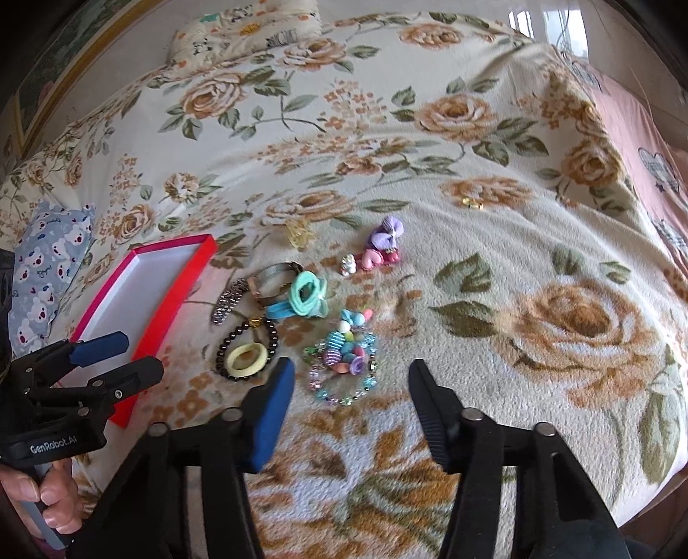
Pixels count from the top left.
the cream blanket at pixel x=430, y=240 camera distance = 27 cm
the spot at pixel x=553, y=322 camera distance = 17 cm
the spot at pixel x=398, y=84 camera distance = 45 cm
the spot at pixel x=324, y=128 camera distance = 50 cm
